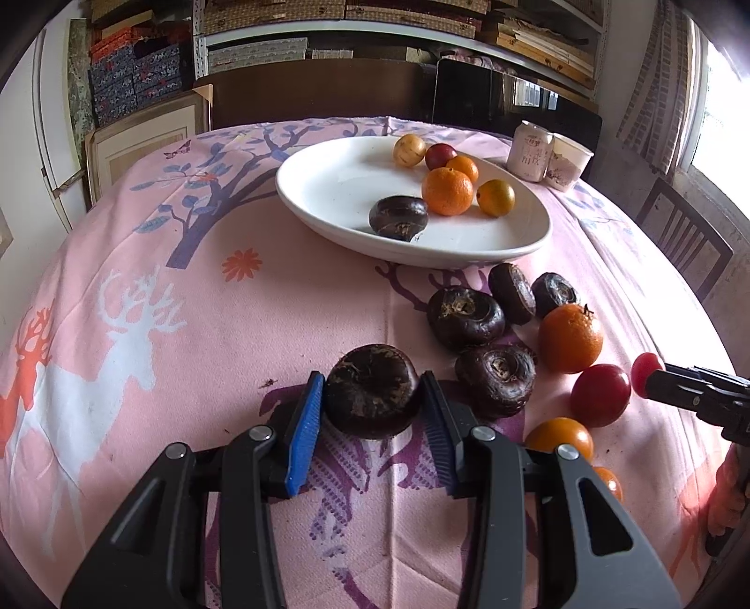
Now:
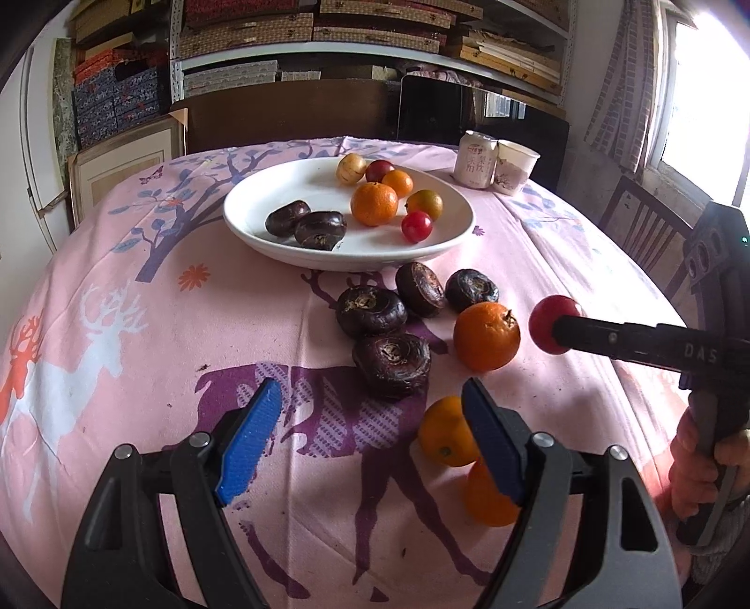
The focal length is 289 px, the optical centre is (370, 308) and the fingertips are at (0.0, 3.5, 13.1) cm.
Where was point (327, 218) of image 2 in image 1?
[413, 204]
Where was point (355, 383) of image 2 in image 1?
[455, 400]
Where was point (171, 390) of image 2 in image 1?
[227, 412]
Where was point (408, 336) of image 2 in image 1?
[514, 348]
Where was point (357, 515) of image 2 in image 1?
[463, 546]
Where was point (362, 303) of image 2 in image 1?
[459, 308]
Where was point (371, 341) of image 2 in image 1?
[479, 355]
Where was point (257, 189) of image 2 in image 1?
[310, 166]
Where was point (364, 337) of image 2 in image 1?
[467, 347]
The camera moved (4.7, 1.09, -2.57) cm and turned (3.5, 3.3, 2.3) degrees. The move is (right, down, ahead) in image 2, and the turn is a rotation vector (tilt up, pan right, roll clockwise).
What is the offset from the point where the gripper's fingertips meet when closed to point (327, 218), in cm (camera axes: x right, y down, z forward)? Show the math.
Same point in image 1: (413, 204)
Lens distortion: small
Corrected for the turn = (413, 204) rotated by (-3.5, -3.3, -2.3) degrees = (392, 223)
Shift in x = 392 - 327 = 65 px
Pixels from centre = 392 - 370 = 22 px
Depth = (focal length * move right - pixels from centre * move ahead) / shift = (289 * 4.7 - 22 * (-2.57)) / 65 = (1358.3 - (-56.54)) / 65 = 1414.84 / 65 = 21.8 cm
Right of the camera ≈ -3.4 cm
Down from the camera ≈ -7.1 cm
From the fingertips = (right, down, depth) - fingertips = (-3.4, -7.1, 21.8) - (0.0, 3.5, 13.1) = (-3.4, -10.6, 8.7) cm
Would the fingertips close on that exact spot? no
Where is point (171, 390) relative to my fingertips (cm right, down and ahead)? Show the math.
Same point in image 1: (227, 412)
Lens distortion: too large to triangulate
Depth by eye ≈ 14.3 cm
Right of the camera ≈ -12.4 cm
Down from the camera ≈ 5.1 cm
From the fingertips = (right, down, depth) - fingertips = (-12.4, 5.1, 14.3) - (0.0, 3.5, 13.1) = (-12.4, 1.6, 1.2) cm
Would the fingertips close on that exact spot? no
